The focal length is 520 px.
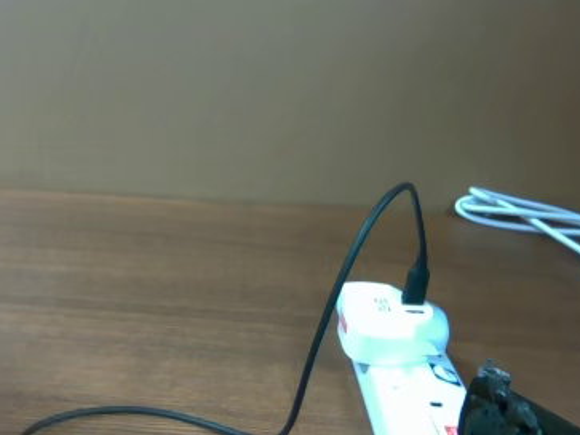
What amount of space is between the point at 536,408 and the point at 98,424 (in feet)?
0.95

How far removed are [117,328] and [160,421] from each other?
101 mm

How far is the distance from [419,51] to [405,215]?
19.3 centimetres

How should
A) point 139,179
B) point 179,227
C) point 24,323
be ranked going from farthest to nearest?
point 139,179 → point 179,227 → point 24,323

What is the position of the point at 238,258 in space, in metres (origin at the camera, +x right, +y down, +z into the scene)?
(-0.052, 0.041, 0.518)

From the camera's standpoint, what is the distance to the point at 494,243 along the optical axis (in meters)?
0.62

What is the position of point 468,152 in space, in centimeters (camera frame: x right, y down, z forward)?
(21.2, -7.8, 66.2)

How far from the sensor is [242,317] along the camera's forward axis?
430 mm

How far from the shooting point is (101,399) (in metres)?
0.33

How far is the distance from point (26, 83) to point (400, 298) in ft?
1.50

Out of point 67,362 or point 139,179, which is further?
point 139,179

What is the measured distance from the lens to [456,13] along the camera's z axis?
0.58 meters

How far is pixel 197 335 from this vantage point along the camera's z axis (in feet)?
1.31

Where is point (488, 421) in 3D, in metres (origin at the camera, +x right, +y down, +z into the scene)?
(0.032, 0.034, 0.092)

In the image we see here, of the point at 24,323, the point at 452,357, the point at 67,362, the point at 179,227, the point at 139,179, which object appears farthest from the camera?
the point at 139,179

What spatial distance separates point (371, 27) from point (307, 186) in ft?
0.64

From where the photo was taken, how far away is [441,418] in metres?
0.33

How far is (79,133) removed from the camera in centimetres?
57.9

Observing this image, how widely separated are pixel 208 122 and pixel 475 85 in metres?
0.31

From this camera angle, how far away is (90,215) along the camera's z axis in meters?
0.56

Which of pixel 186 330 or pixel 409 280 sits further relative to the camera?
pixel 186 330

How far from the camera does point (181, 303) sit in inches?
17.08

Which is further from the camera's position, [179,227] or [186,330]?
[179,227]
